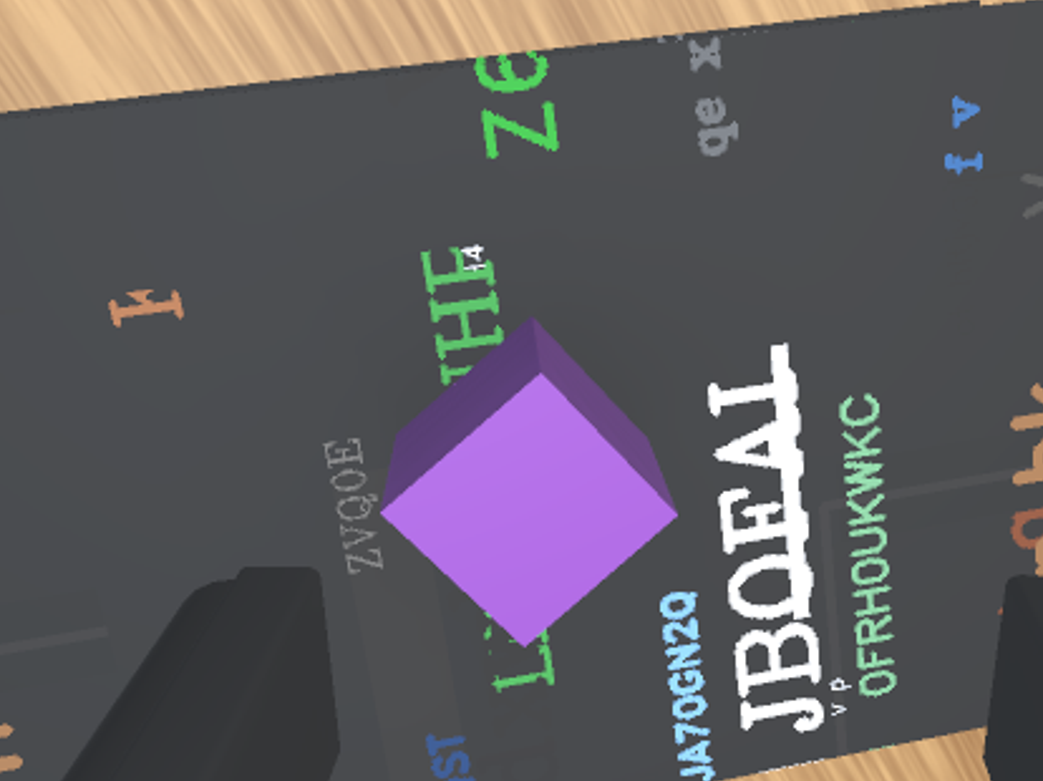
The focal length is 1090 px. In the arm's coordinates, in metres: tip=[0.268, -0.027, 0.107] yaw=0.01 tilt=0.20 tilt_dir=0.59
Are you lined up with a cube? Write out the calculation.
Cube: at (525, 484)
Going straight down, the gripper lands at: (574, 352)
Offset right in the picture ≈ -0.009 m
Offset up in the picture ≈ -0.010 m
Picture right, in the arm's axes = (cos(yaw), sin(yaw)) = (cos(0.01), sin(0.01)) = (1.000, 0.010)
Picture up, in the arm's axes = (-sin(yaw), cos(yaw)) = (-0.010, 1.000)
Move = offset right · picture right + offset up · picture up = -0.009 · (1.000, 0.010) + (-0.010) · (-0.010, 1.000) = (-0.009, -0.010) m
Goal = tip + move = (0.268, -0.027) + (-0.009, -0.010) = (0.259, -0.037) m
Length of the move = √((-0.009)² + (-0.010)²) = 0.013 m
Lined up (within 0.02 m)? 0.013 < 0.02, so yes
